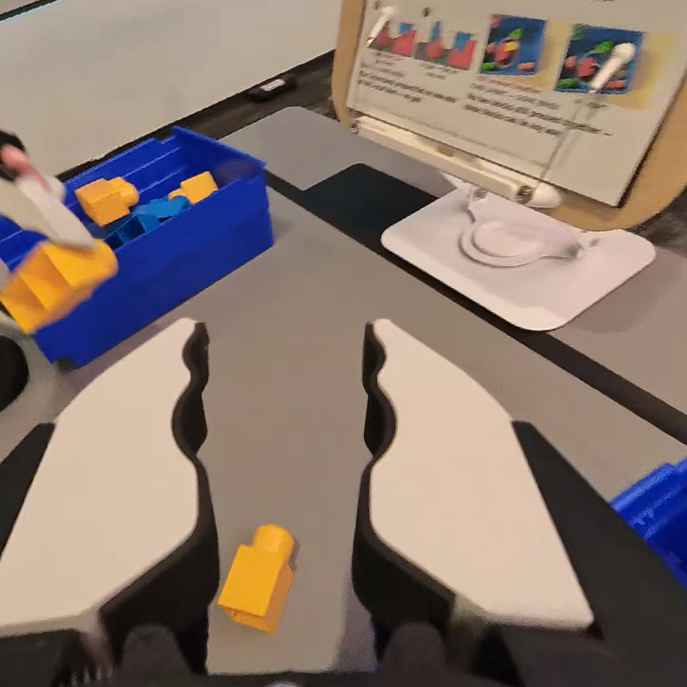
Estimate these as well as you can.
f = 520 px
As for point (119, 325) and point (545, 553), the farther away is point (119, 325).
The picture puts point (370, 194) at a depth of 66.9cm.
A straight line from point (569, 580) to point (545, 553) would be 0.4cm long.
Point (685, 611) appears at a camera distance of 6.8cm.
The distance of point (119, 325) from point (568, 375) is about 42.5cm.
